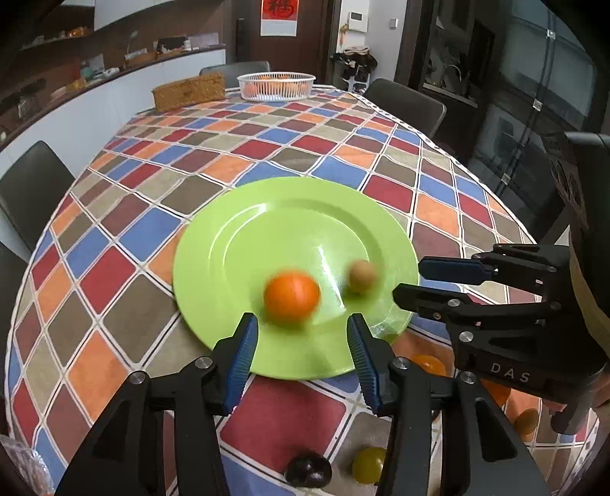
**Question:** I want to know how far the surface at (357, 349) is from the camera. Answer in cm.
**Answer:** 9.5 cm

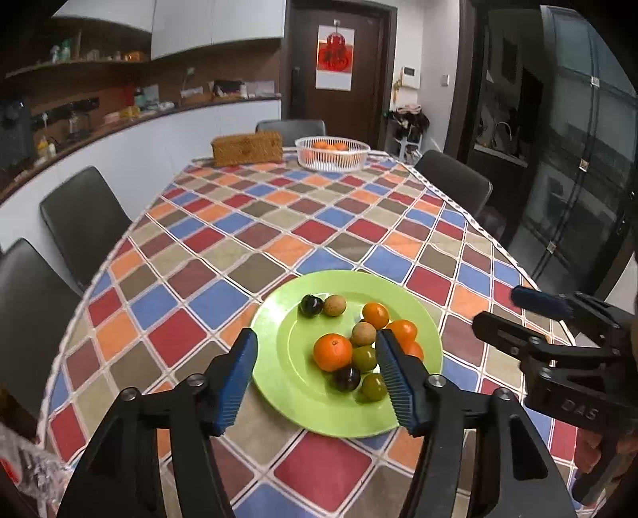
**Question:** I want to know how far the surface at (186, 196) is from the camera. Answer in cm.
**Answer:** 58.5 cm

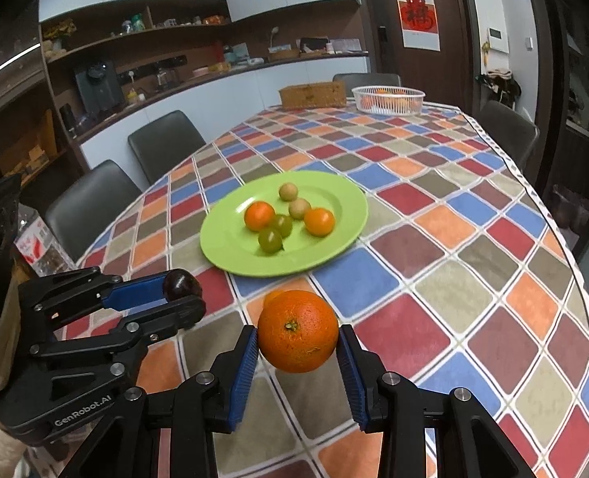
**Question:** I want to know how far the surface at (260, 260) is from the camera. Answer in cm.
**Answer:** 26.2 cm

